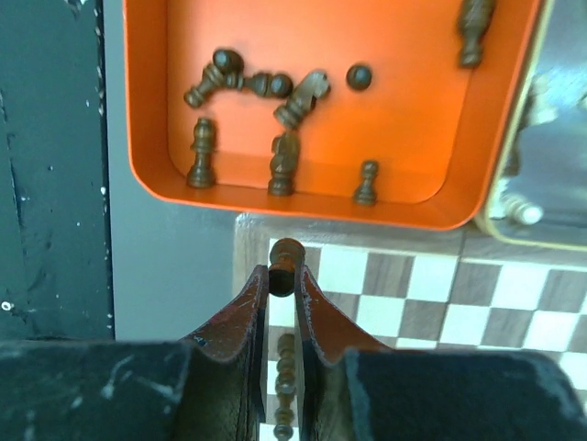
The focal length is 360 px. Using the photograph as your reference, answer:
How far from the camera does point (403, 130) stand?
22.5 cm

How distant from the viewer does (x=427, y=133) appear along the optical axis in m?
0.225

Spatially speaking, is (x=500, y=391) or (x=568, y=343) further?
(x=568, y=343)

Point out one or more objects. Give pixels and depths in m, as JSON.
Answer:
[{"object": "board", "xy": [394, 294], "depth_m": 0.237}, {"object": "tray", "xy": [138, 139], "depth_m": 0.186}]

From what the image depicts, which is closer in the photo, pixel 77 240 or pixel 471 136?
pixel 471 136

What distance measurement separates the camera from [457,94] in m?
0.217

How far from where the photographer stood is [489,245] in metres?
0.223

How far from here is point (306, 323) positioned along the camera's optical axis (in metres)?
0.086

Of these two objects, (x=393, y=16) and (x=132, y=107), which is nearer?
(x=132, y=107)

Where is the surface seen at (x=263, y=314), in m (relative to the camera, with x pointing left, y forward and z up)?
(0.008, 0.094, -0.024)

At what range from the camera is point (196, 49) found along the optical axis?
0.215 m

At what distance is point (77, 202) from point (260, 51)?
0.534 feet

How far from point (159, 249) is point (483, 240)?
0.220 metres

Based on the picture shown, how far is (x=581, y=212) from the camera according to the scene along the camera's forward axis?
23.3cm

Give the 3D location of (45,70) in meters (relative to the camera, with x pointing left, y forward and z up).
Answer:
(0.155, 0.222, 0.096)

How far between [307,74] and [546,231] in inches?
6.64

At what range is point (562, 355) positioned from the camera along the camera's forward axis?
24.8 centimetres

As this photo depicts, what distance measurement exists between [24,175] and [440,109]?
0.279 metres
